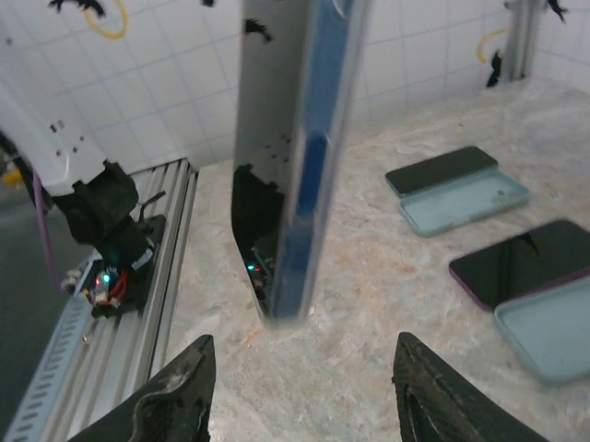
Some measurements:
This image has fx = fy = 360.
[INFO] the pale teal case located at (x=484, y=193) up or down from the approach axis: Down.
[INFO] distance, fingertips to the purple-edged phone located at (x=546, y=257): 0.363 m.
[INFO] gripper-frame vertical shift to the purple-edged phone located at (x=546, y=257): Down by 0.117 m.
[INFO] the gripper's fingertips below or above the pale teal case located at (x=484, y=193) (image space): Below.
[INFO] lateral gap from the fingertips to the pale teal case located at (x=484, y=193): Right by 0.232 m.
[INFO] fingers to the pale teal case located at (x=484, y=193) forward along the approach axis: 0.363 m.
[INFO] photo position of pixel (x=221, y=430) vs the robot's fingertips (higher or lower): Lower.
